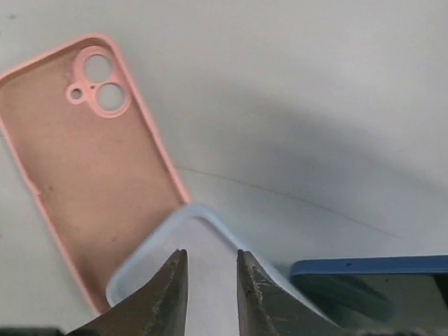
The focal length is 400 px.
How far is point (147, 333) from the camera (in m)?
0.076
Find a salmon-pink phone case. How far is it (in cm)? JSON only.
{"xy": [92, 158], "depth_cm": 22.2}
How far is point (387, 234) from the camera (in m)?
0.236
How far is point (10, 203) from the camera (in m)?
0.224
